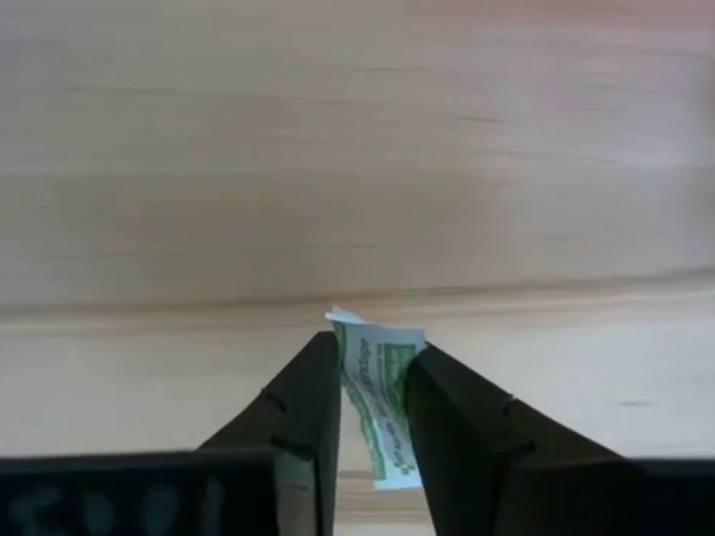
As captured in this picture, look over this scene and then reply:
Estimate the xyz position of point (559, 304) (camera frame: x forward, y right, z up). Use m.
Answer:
(0.133, 0.055, -0.010)

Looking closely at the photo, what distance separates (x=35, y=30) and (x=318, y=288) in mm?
81

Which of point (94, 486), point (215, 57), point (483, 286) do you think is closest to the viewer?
point (94, 486)

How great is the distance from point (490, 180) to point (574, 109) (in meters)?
0.025

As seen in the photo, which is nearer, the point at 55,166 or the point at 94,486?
the point at 94,486

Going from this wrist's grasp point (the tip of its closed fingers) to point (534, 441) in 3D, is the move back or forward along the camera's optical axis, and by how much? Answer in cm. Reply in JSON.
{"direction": "back", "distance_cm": 4.7}

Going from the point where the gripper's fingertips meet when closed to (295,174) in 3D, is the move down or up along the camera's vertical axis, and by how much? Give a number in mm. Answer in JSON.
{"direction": "up", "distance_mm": 42}

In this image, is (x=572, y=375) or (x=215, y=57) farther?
(x=572, y=375)

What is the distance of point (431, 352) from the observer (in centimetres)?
9.8

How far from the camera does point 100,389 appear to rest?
0.120m

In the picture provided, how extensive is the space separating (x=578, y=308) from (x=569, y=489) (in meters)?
0.098

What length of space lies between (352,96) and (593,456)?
0.271ft

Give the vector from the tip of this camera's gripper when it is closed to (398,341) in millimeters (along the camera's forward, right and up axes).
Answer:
(-10, 4, 5)

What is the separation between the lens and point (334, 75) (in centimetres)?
10.5

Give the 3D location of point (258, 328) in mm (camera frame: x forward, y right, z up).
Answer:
(122, -25, -15)

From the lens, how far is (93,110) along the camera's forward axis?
3.90 inches

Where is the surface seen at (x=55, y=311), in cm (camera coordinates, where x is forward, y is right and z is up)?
(11.2, -7.3, -1.1)

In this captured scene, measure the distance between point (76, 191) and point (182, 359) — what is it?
4.8 centimetres

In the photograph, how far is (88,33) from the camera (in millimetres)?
94

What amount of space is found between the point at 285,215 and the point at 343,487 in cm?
8.5

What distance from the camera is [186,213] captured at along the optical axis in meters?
0.109

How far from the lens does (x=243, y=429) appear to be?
0.064 m

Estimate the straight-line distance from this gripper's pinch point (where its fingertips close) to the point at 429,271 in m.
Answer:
0.028

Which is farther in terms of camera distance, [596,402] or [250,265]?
[596,402]

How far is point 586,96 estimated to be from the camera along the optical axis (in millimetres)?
115

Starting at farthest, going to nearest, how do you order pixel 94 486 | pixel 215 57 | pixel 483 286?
pixel 483 286 → pixel 215 57 → pixel 94 486

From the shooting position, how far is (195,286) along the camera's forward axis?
0.115m
